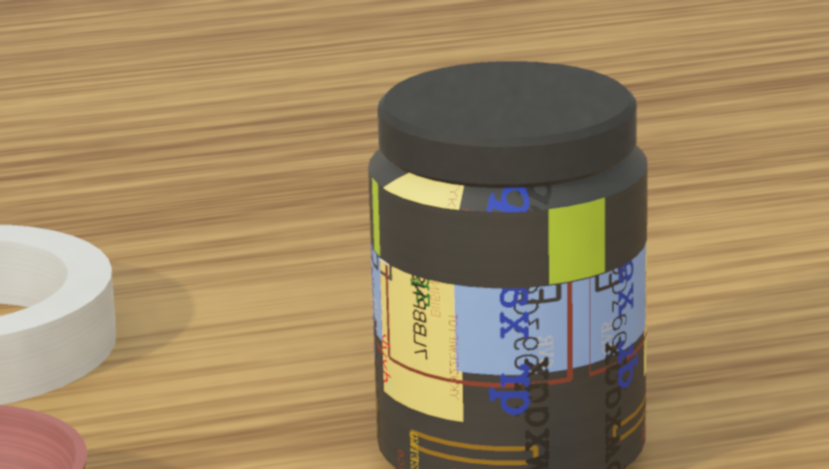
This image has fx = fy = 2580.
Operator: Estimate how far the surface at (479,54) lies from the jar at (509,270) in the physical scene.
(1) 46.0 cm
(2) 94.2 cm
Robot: 1
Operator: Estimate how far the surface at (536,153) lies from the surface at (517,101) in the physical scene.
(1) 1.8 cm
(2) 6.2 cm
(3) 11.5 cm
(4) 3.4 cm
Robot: 4
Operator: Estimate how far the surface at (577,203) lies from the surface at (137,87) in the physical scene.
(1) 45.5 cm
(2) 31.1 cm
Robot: 1
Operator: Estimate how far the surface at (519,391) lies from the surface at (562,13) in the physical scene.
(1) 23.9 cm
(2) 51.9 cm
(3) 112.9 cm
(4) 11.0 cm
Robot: 2
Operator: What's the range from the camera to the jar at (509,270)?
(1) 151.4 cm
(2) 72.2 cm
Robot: 2
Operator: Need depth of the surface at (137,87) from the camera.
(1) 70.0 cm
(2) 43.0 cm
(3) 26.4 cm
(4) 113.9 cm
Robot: 4
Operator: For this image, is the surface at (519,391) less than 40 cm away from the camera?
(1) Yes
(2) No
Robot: 2
